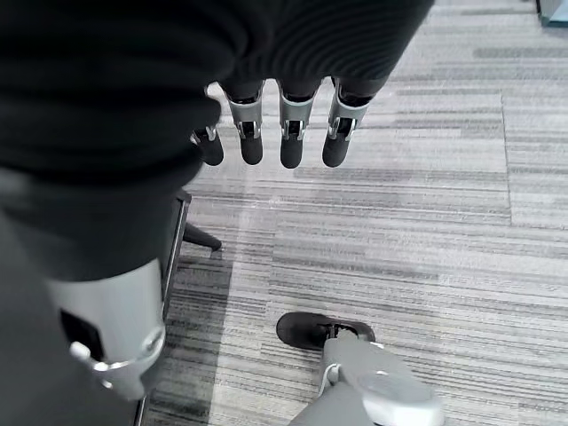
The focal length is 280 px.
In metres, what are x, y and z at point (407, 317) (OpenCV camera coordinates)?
(0.258, 0.171, 0.527)

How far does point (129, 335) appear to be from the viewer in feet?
0.26

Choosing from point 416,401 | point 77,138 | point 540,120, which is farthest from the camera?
point 540,120

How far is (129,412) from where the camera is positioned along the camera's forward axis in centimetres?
33.3

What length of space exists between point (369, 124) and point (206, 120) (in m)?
0.65

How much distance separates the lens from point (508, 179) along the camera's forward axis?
55.4 cm

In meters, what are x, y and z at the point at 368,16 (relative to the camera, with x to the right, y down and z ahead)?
(0.021, -0.045, 0.060)

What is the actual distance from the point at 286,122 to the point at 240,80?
0.07 meters

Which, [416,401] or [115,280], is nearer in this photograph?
[115,280]

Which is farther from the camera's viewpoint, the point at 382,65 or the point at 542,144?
the point at 542,144

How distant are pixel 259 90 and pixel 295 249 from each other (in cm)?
48.4

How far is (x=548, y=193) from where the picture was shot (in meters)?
0.53

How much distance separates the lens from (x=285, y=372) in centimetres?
54.1

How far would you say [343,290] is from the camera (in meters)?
0.56

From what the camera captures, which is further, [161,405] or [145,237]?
[161,405]

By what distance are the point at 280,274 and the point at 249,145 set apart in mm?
440

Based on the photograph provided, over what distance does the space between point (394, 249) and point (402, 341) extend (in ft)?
0.56

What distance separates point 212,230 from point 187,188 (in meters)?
0.13

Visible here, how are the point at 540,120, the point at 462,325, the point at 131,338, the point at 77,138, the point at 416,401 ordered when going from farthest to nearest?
1. the point at 540,120
2. the point at 462,325
3. the point at 416,401
4. the point at 131,338
5. the point at 77,138

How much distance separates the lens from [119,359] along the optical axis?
0.08 meters

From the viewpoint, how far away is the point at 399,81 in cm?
65.1

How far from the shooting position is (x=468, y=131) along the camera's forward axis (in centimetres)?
59.2

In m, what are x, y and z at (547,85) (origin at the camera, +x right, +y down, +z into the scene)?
(0.584, -0.297, 0.581)
